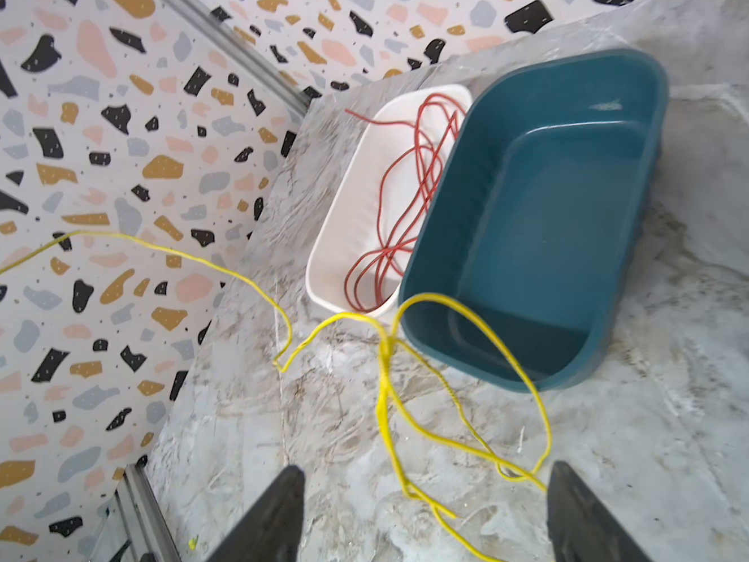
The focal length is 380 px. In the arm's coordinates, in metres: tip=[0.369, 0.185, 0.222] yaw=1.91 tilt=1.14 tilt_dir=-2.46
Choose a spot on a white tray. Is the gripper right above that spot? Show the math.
White tray: at (349, 230)
Spot straight below the gripper: (619, 504)
Offset right in the image ~ -0.225 m
Offset up in the image ~ 0.273 m
Image right, in the arm's axes = (cos(yaw), sin(yaw)) = (cos(1.91), sin(1.91)) = (-0.333, 0.943)
Image up, in the arm's axes = (-sin(yaw), cos(yaw)) = (-0.943, -0.333)
Move = offset right * image right + offset up * image up = -0.225 * (-0.333, 0.943) + 0.273 * (-0.943, -0.333) = (-0.183, -0.303) m
Goal = tip + move = (0.369, 0.185) + (-0.183, -0.303) = (0.186, -0.118) m
Distance to move = sqrt((-0.183)**2 + (-0.303)**2) = 0.354 m
Lined up (within 0.02 m)? 0.354 >= 0.02, so no
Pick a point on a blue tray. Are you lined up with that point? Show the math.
Blue tray: at (529, 230)
Spot straight below the gripper: (619, 504)
Offset right in the image ~ -0.019 m
Offset up in the image ~ 0.199 m
Image right, in the arm's axes = (cos(yaw), sin(yaw)) = (cos(1.91), sin(1.91)) = (-0.333, 0.943)
Image up, in the arm's axes = (-sin(yaw), cos(yaw)) = (-0.943, -0.333)
Move = offset right * image right + offset up * image up = -0.019 * (-0.333, 0.943) + 0.199 * (-0.943, -0.333) = (-0.181, -0.084) m
Goal = tip + move = (0.369, 0.185) + (-0.181, -0.084) = (0.188, 0.101) m
Distance to move = sqrt((-0.181)**2 + (-0.084)**2) = 0.200 m
Lined up (within 0.02 m)? 0.200 >= 0.02, so no
